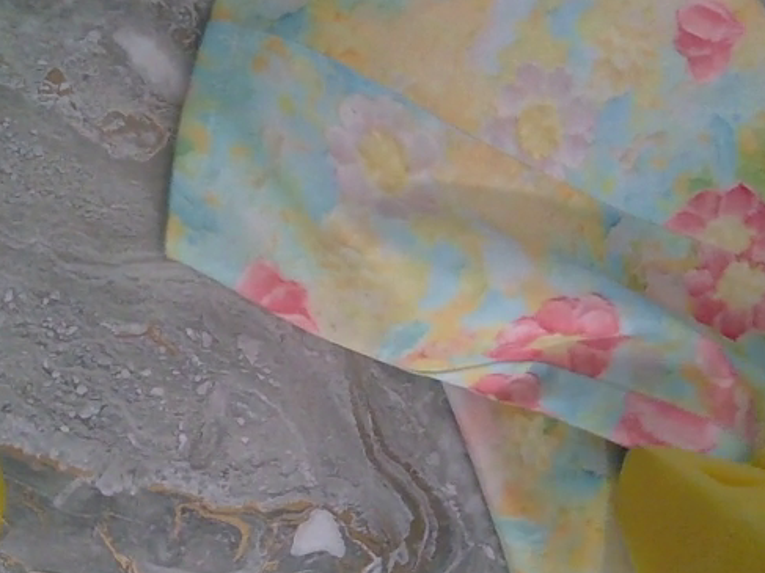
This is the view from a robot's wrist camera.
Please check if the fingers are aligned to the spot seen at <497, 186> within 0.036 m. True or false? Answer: false
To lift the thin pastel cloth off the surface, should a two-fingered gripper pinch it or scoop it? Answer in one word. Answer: Pinch
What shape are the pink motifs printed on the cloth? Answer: They are shaped like flowers.
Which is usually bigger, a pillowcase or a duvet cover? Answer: A duvet cover is usually bigger than a pillowcase.
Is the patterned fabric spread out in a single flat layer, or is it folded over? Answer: It is folded over itself.
